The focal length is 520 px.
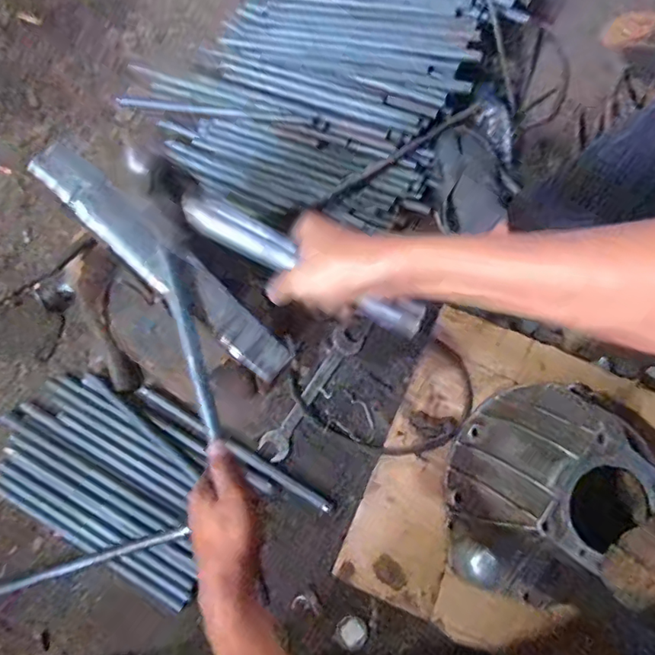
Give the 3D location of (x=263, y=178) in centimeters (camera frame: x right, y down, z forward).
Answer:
(-10.2, -23.8, 84.1)

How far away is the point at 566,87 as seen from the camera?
0.97m

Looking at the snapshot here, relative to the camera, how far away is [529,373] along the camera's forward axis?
0.83 metres

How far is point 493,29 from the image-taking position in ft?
2.83

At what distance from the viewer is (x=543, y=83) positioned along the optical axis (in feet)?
3.13

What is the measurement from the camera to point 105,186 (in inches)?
20.17

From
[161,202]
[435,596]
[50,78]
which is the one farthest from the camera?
[50,78]

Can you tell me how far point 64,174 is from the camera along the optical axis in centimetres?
49.8

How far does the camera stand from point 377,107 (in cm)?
83.7

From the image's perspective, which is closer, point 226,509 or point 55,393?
point 226,509

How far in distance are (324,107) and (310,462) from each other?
1.837 ft

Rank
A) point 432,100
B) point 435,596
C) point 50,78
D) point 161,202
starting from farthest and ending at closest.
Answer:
point 50,78, point 432,100, point 435,596, point 161,202

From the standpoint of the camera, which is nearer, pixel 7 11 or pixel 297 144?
pixel 297 144

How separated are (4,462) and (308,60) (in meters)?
0.77

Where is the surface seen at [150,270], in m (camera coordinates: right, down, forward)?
(-0.168, -0.054, 0.499)

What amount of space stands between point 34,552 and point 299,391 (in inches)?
17.17

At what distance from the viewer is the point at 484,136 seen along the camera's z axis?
2.885 feet

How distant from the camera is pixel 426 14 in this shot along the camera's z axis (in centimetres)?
82.8

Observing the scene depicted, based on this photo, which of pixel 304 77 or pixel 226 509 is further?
pixel 304 77

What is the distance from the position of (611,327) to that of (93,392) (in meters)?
0.71

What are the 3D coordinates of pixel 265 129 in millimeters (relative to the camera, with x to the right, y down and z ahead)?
(-101, -322, 852)

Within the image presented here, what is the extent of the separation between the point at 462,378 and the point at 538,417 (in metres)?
0.14

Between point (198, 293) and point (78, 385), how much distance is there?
16.36 inches
